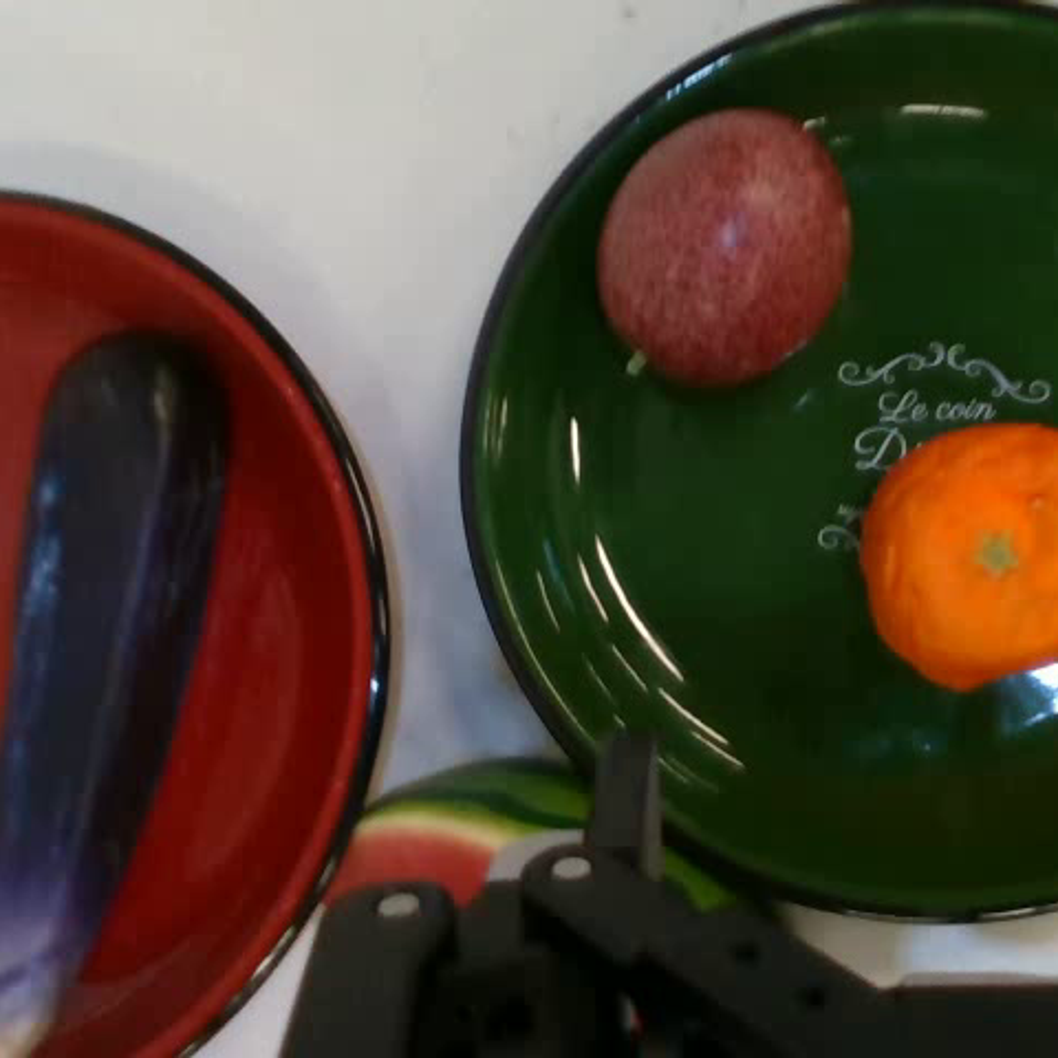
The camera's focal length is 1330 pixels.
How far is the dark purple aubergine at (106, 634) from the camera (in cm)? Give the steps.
Real size: about 17.2 cm
Endpoints: (52, 1016), (149, 335)
Apparent size = sqrt((149 - 52)^2 + (1016 - 335)^2) = 688 px
Distance from the camera = focal length * real size / apparent size = 1330 * 17.2 / 688 = 33.2 cm
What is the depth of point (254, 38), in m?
0.385
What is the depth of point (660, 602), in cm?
34.9
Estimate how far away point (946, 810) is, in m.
0.330
